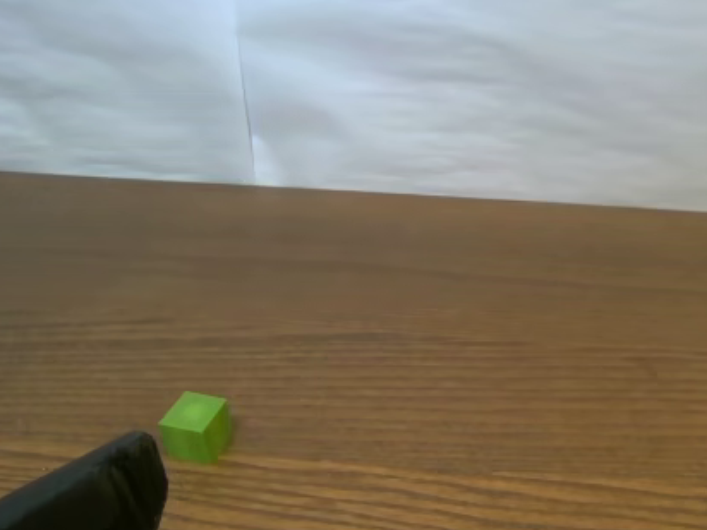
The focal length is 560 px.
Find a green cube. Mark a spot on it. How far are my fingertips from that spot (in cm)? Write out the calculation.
Where the fingertips would meet: at (440, 459), depth ≈ 9.8 cm
Green cube: at (194, 424), depth ≈ 29.8 cm
Ahead = object depth - fingertip depth = 29.8 - 9.8 = 20.0 cm
Right of the fingertips ≈ -13.0 cm
Down from the fingertips ≈ 4.1 cm
Straight-line distance = √(ahead² + right² + down²) = √(20.0² + (-13.0)² + 4.1²) = 24.2 cm
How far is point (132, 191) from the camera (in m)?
0.613
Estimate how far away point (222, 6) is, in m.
0.540
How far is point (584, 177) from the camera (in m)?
0.615
